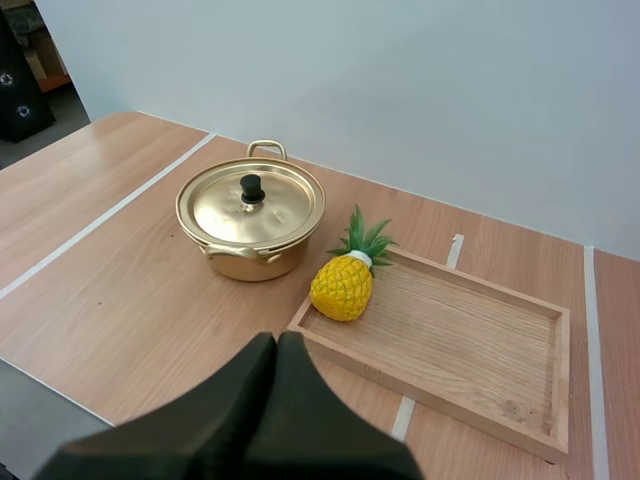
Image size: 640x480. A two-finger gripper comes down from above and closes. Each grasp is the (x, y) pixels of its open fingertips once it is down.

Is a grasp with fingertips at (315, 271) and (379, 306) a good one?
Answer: Yes

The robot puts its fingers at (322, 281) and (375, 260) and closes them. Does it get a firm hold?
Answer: No

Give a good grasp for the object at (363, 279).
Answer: [[320, 261], [379, 281]]

